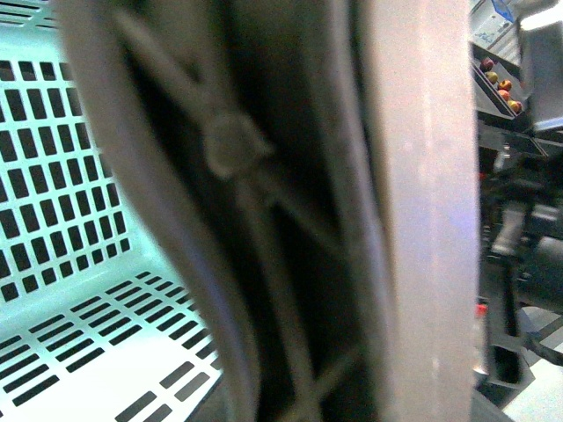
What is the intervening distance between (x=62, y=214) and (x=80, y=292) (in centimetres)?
6.9

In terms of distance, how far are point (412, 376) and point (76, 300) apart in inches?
11.93

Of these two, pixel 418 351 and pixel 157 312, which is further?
pixel 157 312

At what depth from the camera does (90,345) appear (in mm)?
245

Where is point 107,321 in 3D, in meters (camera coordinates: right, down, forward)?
(-0.139, 0.088, 0.270)

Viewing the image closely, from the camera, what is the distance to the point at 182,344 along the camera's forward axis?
0.25 meters

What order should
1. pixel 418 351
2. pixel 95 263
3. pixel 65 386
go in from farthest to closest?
pixel 95 263 > pixel 65 386 > pixel 418 351

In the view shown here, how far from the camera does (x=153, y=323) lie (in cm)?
26.7

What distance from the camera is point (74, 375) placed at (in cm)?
22.2

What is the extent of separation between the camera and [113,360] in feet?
0.77

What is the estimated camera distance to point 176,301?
11.52 inches

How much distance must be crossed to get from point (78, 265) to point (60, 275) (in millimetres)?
16

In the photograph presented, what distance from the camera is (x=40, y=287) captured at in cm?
27.2

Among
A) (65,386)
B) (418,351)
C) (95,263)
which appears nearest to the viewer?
(418,351)

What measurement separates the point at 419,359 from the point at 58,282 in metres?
0.30

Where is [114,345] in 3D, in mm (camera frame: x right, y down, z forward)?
(-121, 98, 246)

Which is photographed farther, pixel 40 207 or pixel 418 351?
pixel 40 207

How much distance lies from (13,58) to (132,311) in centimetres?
19.8

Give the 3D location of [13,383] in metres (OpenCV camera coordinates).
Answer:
(-0.170, 0.110, 0.215)

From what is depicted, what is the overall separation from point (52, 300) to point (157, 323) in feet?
0.30

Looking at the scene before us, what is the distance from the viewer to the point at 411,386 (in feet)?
0.26

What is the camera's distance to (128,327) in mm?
264

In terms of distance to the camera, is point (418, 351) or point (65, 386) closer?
point (418, 351)
